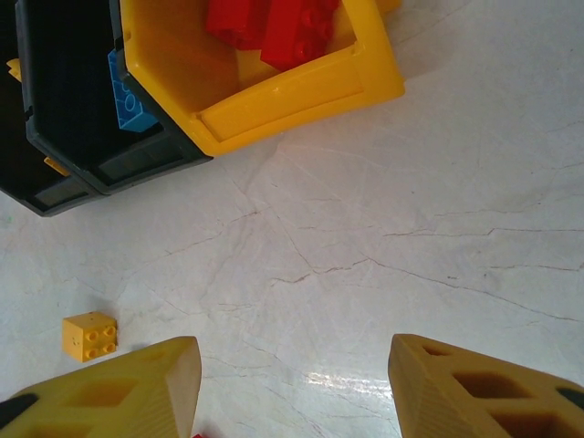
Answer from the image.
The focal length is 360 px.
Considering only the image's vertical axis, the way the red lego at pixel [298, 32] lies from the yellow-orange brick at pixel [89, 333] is up.
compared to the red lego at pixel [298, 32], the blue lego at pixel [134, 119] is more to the left in this shot.
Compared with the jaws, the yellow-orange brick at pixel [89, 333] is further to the left in the image.
